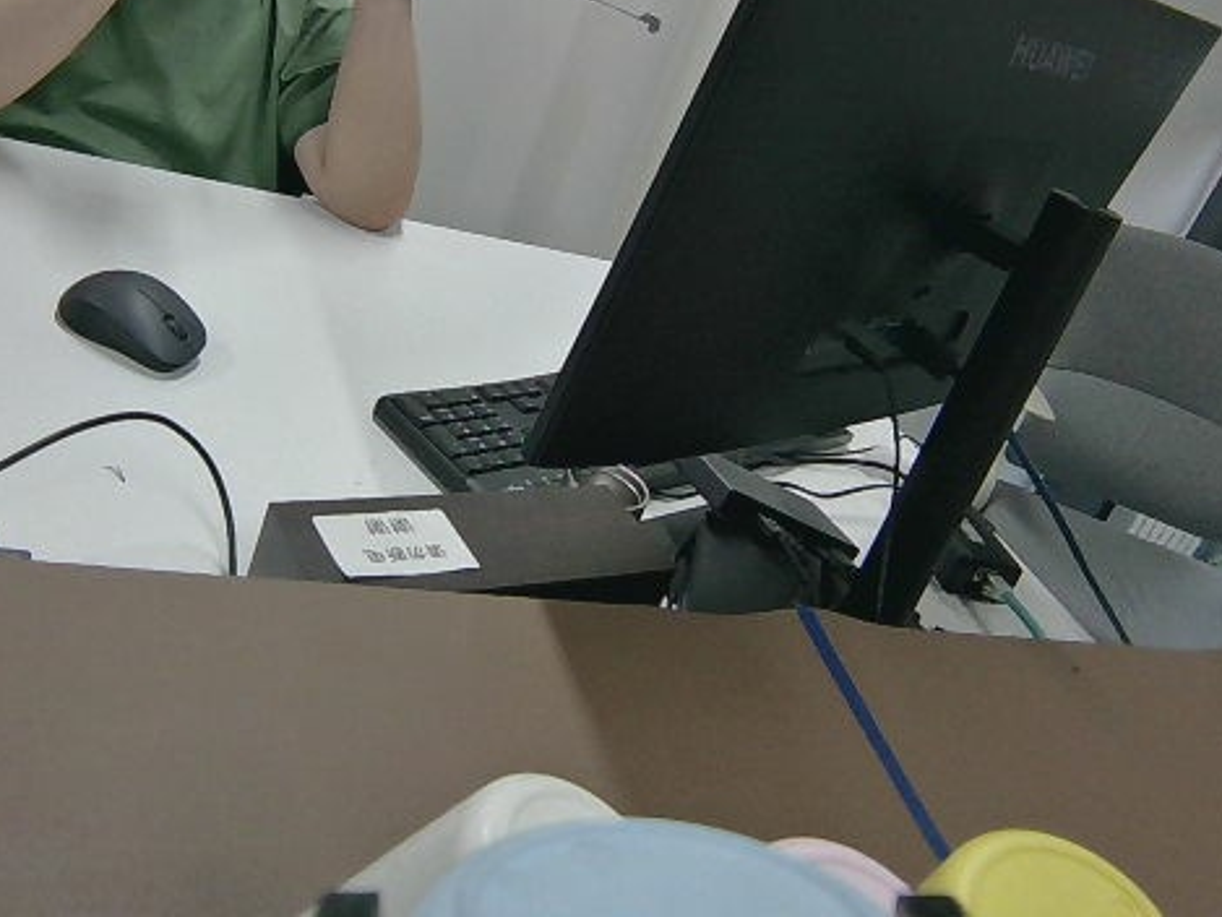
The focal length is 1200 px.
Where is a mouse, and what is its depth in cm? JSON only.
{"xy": [126, 311], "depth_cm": 83.0}
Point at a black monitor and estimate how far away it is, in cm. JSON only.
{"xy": [926, 84], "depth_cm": 61.6}
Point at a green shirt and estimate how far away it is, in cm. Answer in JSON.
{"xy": [207, 69], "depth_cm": 117.0}
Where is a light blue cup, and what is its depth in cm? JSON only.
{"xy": [624, 866], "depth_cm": 15.5}
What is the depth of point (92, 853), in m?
0.380
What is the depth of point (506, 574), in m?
0.641
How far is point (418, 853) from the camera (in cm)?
24.1
